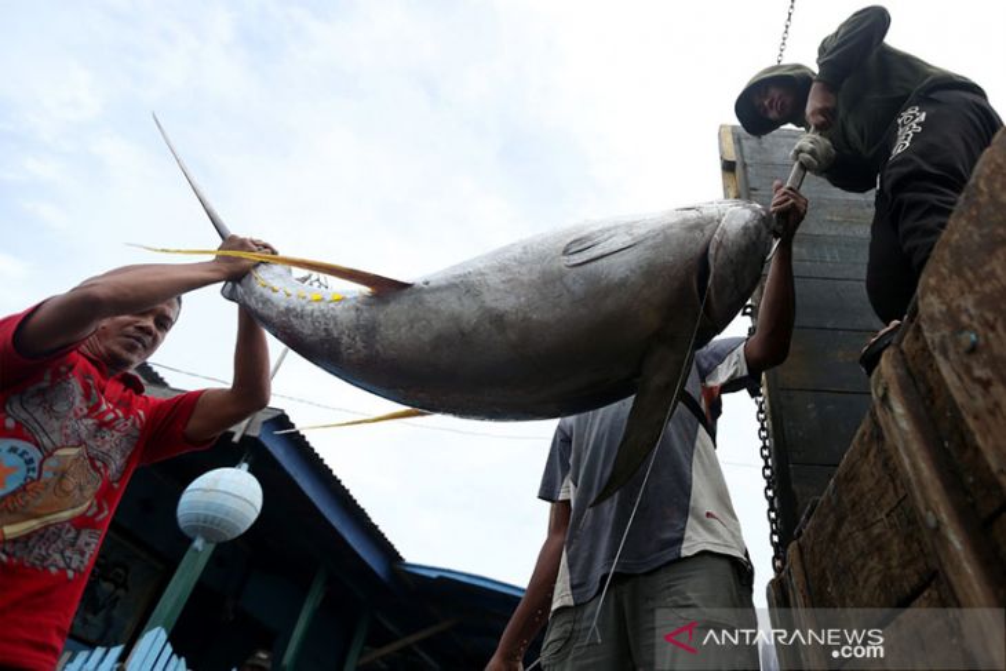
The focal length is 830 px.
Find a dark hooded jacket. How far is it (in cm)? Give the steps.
Pixel: (856, 93)
Edge pixels: (751, 134), (925, 62)
Size in pixels = √((925 − 751)² + (134 − 62)²) = 188 px
Actual size ≈ 56.3 cm
Depth = focal length × actual size ÷ size in pixels = 830 × 56.3 ÷ 188 = 248.6 cm
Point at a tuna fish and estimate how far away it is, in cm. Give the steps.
Pixel: (535, 318)
Edge pixels: (229, 298), (750, 294)
Size in pixels = √((750 − 229)² + (298 − 294)²) = 521 px
Actual size ≈ 109.8 cm
Depth = focal length × actual size ÷ size in pixels = 830 × 109.8 ÷ 521 = 174.9 cm
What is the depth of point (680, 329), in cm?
170.4
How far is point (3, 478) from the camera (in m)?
2.12
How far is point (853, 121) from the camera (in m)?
2.50
